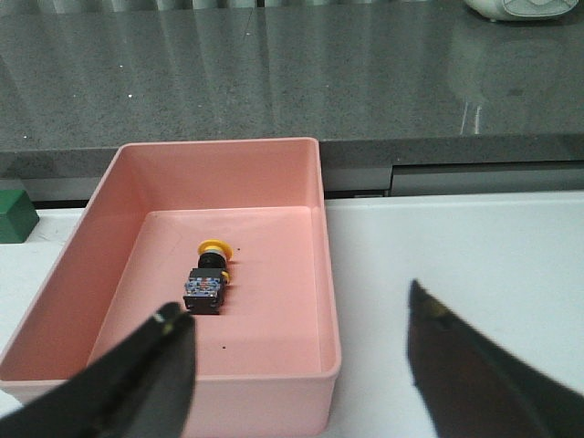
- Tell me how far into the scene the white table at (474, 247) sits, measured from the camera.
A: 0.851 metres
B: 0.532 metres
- B
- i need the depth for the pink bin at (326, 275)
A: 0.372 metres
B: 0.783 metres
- A
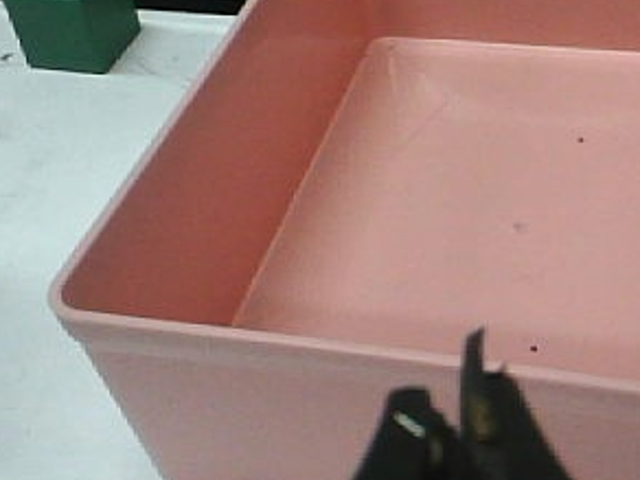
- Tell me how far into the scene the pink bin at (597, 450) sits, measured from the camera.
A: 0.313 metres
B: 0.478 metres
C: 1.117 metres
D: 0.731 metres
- A
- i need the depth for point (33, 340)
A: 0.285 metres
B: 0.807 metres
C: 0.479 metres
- C
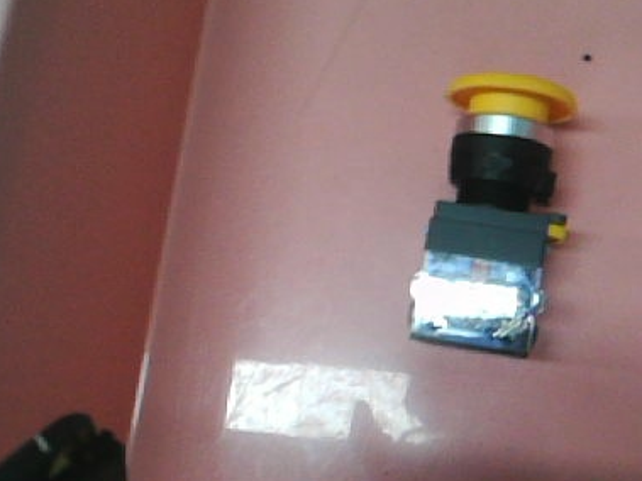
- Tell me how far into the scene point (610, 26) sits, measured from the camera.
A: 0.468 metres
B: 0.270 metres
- B
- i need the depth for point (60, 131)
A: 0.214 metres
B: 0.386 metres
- A
